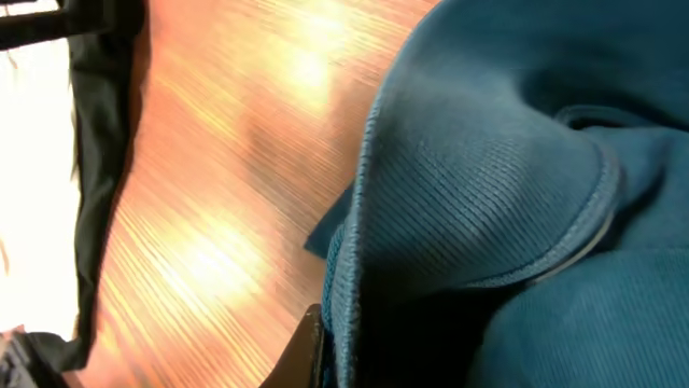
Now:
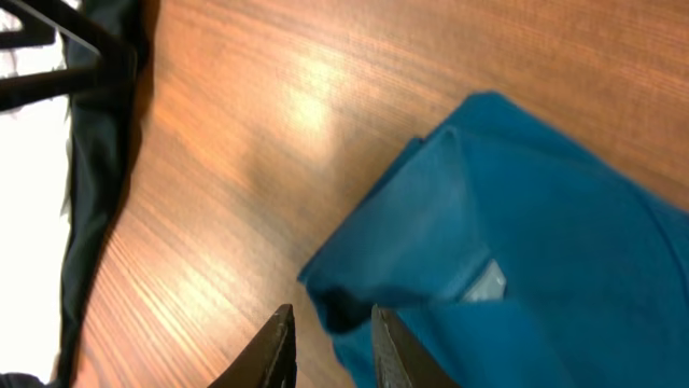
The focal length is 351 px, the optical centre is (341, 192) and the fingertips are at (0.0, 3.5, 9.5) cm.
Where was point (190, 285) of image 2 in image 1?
[194, 247]
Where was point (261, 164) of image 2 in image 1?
[259, 123]
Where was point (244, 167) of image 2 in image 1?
[243, 127]
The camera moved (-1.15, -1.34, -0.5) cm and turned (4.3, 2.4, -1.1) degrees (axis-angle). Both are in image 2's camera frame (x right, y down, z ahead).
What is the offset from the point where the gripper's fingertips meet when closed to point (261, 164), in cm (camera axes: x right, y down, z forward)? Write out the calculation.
Same point in image 1: (259, 123)
Lens distortion: small
With the camera's turn undone = (259, 123) rotated by (-4.3, -2.4, 1.1) degrees = (246, 148)
Parallax in y = 148 - 164 = -16 px
Pixels from centre = 148 - 192 = -44 px
Depth = (focal length * move down - pixels from centre * move ahead) / parallax = (351 * (-1.34) - (-44) * (-0.5)) / (-16) = (-470.34 - 22) / (-16) = -492.34 / (-16) = 30.8 cm
Right of the camera = (x - centre x) * depth / focal length = (261 - 341) * 30.8 / 351 = -7.0 cm
Down from the camera = (y - centre y) * depth / focal length = (164 - 192) * 30.8 / 351 = -2.5 cm
Offset = (right, down, depth) - fingertips = (-7.0, -2.5, 30.8) - (0.0, 3.5, 9.5) = (-7.0, -6.0, 21.3) cm
Would closing now pinch that exact spot? no
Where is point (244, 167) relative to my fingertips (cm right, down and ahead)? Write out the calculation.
Same point in image 1: (243, 127)
Lens distortion: small
With the camera's turn undone = (243, 127) rotated by (-4.3, -2.4, 1.1) degrees = (229, 151)
Parallax in y = 151 - 167 = -16 px
Pixels from centre = 151 - 192 = -41 px
Depth = (focal length * move down - pixels from centre * move ahead) / parallax = (351 * (-1.34) - (-41) * (-0.5)) / (-16) = (-470.34 - 20.5) / (-16) = -490.84 / (-16) = 30.7 cm
Right of the camera = (x - centre x) * depth / focal length = (244 - 341) * 30.7 / 351 = -8.5 cm
Down from the camera = (y - centre y) * depth / focal length = (167 - 192) * 30.7 / 351 = -2.2 cm
Offset = (right, down, depth) - fingertips = (-8.5, -2.2, 30.7) - (0.0, 3.5, 9.5) = (-8.5, -5.7, 21.2) cm
Would closing now pinch that exact spot? no
